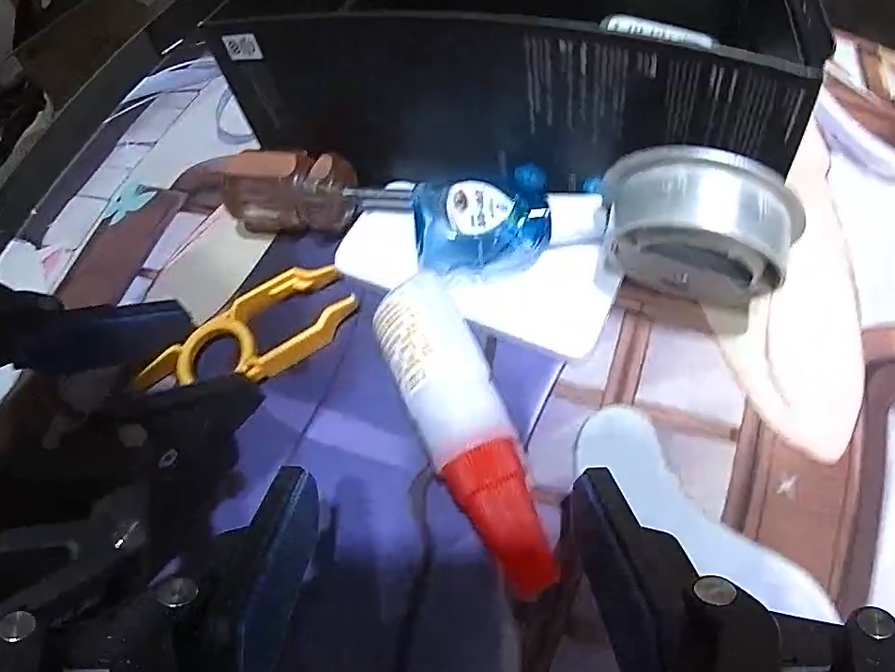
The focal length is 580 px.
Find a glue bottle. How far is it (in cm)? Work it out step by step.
Pixel: (445, 381)
Opposite edges: (428, 458), (510, 421)
Size in the image = √((510 - 428)² + (458 - 421)²) = 90 px
True size ≈ 2.1 cm
Depth = focal length · true size / size in the image = 580 · 2.1 / 90 = 13.5 cm
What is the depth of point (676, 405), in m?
0.145
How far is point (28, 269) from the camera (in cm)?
21.8
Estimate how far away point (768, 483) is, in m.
0.130
